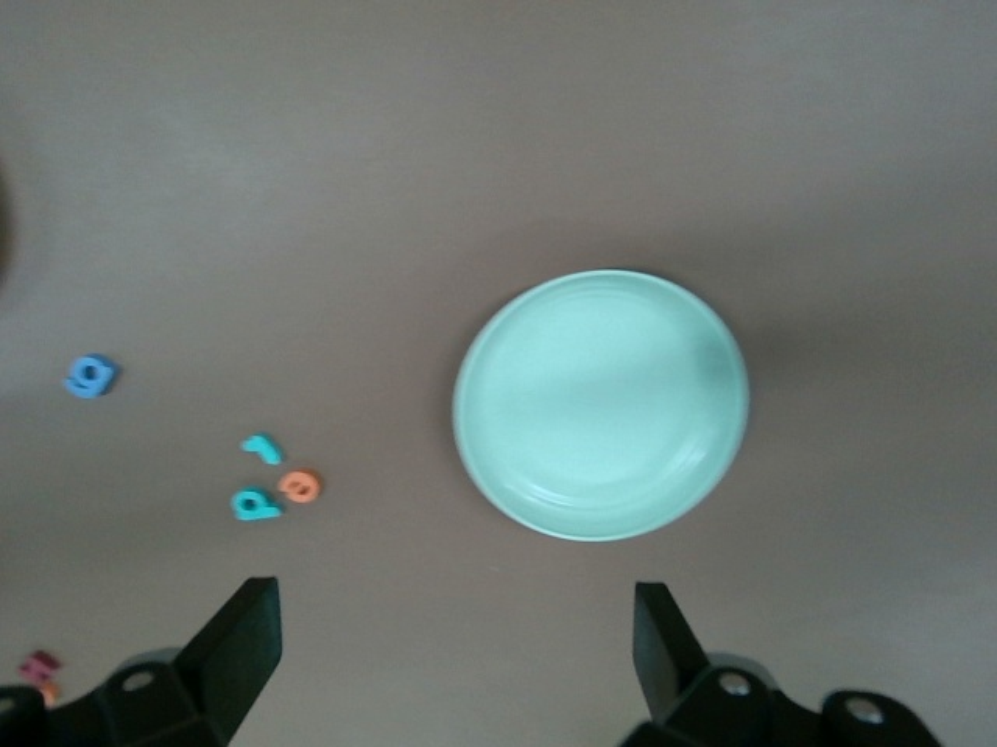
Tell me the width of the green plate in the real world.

201 millimeters.

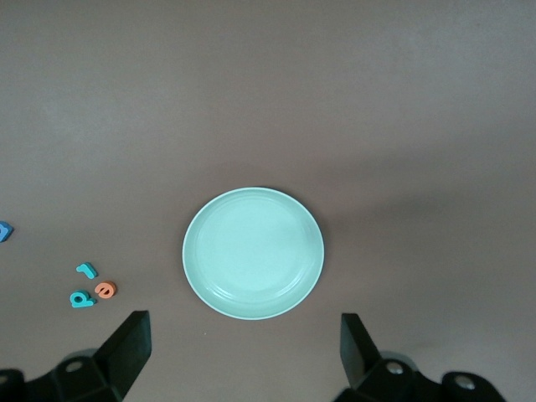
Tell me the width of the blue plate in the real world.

198 millimeters.

